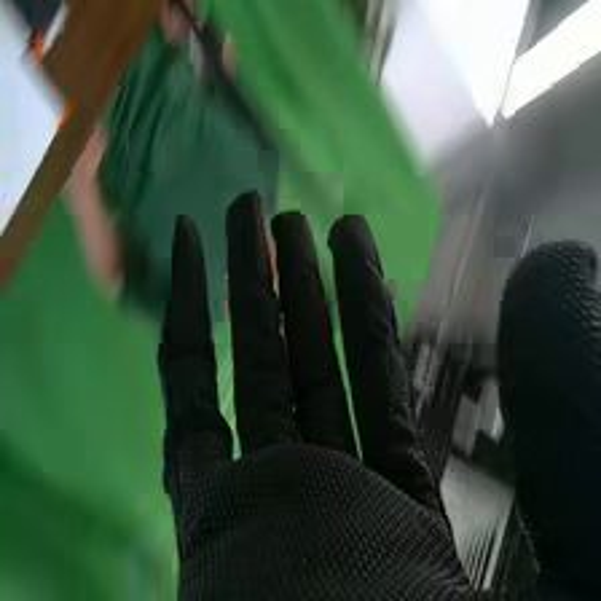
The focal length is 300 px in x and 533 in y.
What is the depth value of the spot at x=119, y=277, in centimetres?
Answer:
~81.7 cm
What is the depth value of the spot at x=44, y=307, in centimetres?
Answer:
~106.0 cm
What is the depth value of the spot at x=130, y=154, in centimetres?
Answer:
~76.2 cm
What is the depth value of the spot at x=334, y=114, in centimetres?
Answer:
~141.8 cm
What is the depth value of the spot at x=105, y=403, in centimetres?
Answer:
~108.8 cm
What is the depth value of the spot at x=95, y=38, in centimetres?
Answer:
~32.2 cm
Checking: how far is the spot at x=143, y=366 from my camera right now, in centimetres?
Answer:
~113.2 cm
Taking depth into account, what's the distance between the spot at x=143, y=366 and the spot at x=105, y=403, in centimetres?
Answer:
~14.2 cm
